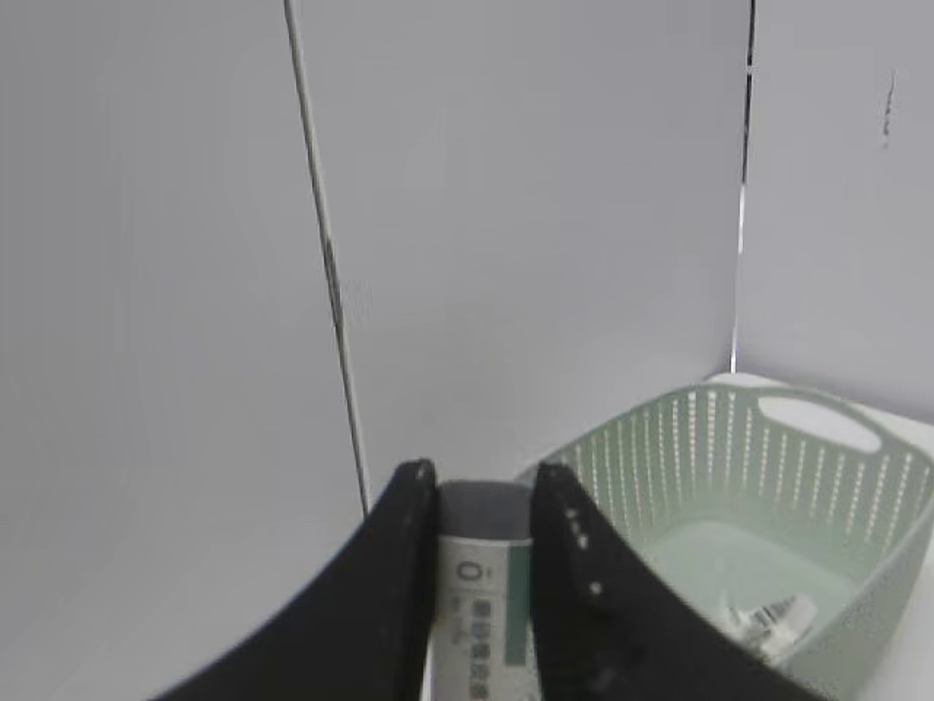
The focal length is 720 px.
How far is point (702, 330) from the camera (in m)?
0.604
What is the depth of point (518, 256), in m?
0.430
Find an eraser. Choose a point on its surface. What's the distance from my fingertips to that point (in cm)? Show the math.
Where the fingertips would meet: at (483, 536), depth: about 12.0 cm
Eraser: at (485, 615), depth: about 10.2 cm
Ahead = object depth - fingertip depth = 10.2 - 12.0 = -1.8 cm
Right of the fingertips: about 0.0 cm
Down from the fingertips: about 0.6 cm
Distance = sqrt(ahead^2 + right^2 + down^2) = sqrt((-1.8)^2 + 0.0^2 + 0.6^2) = 1.9 cm
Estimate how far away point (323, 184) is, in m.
0.328
